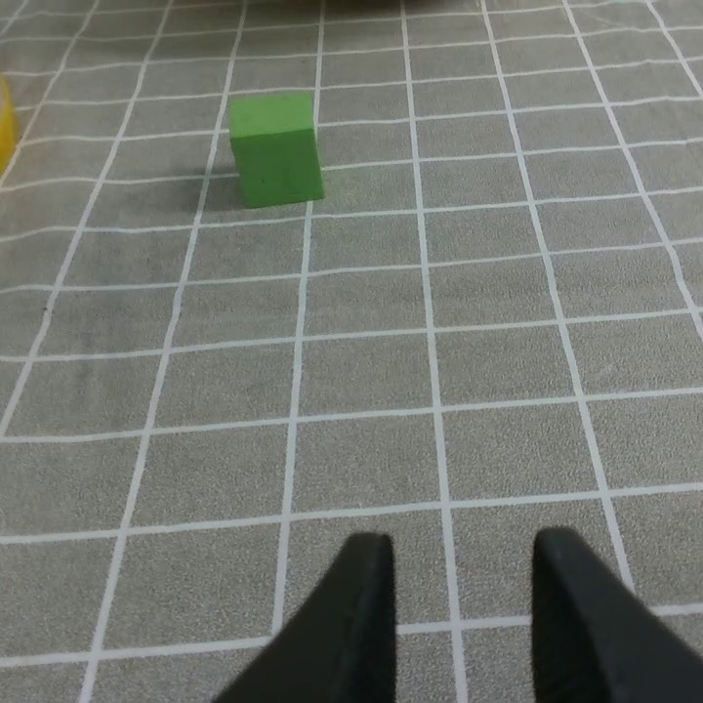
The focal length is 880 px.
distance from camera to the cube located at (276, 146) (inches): 13.9
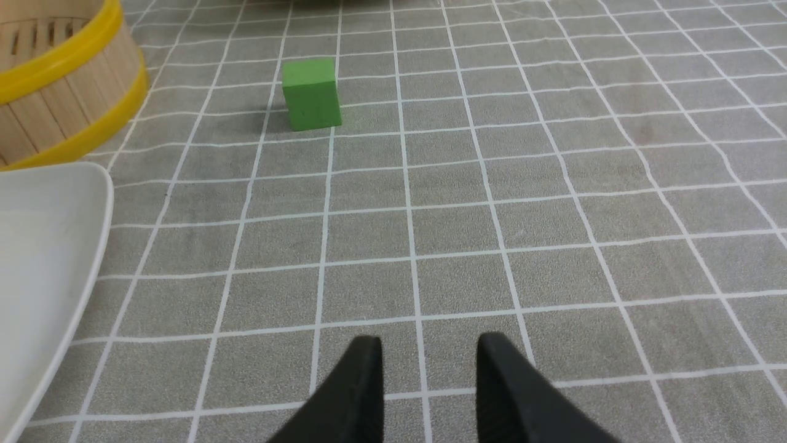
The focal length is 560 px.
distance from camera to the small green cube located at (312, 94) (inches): 13.9
